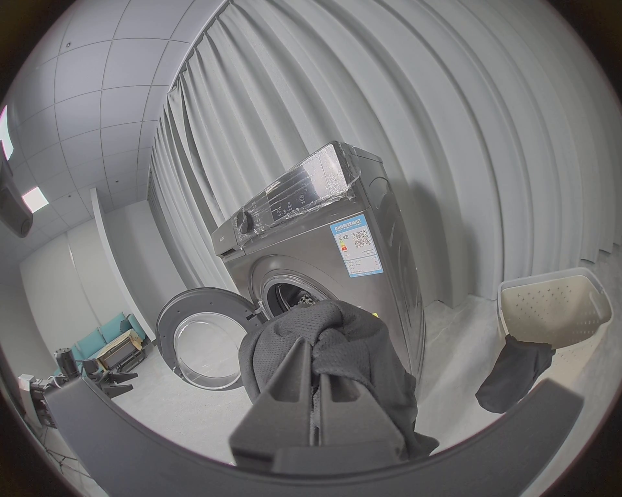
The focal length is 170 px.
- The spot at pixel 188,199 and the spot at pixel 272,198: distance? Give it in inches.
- 63.6 in
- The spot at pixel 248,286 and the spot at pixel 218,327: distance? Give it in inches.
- 7.1 in
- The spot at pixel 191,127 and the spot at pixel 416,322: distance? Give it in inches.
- 83.7 in
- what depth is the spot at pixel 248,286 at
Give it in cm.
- 58.6 cm
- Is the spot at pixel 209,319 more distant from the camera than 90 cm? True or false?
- false
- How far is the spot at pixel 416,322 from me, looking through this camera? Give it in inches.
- 16.5 in
